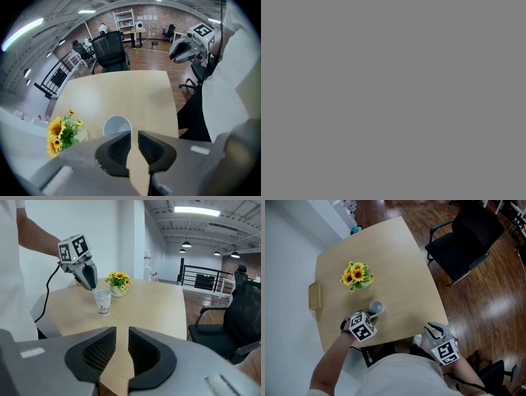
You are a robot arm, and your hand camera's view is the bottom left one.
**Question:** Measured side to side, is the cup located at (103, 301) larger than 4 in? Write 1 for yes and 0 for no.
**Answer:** 0

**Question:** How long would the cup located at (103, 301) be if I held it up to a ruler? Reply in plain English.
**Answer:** close to 4 in

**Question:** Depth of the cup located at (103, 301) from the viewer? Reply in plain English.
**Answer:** Somewhere near 13 in.

